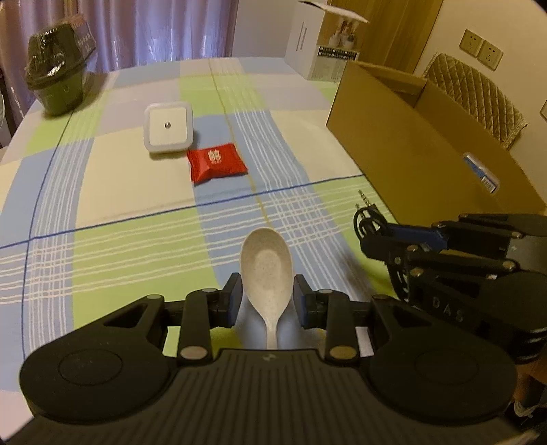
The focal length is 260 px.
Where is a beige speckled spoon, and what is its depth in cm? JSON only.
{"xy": [266, 270], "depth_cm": 16.0}
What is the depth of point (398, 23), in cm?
58.7
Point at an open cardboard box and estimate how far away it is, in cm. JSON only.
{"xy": [426, 137], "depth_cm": 22.7}
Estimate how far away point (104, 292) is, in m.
0.19
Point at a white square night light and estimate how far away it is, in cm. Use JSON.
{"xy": [167, 125], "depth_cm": 28.9}
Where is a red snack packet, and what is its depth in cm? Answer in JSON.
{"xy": [215, 162], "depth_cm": 28.9}
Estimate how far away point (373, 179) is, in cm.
33.3
